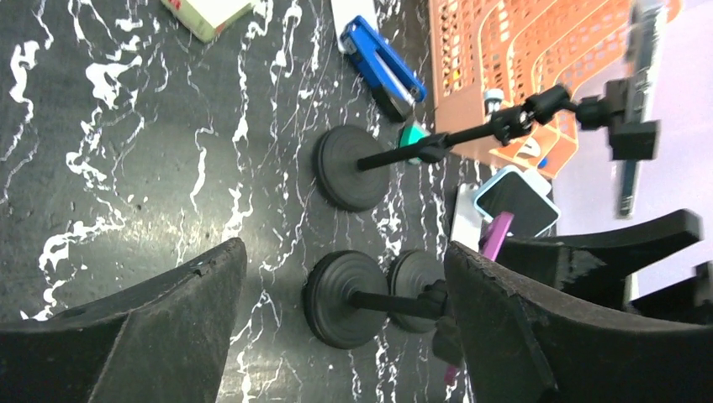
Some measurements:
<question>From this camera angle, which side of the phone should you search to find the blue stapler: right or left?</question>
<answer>left</answer>
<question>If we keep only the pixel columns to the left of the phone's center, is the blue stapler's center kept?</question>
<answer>yes</answer>
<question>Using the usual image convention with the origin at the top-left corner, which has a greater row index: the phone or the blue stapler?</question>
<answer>the phone</answer>
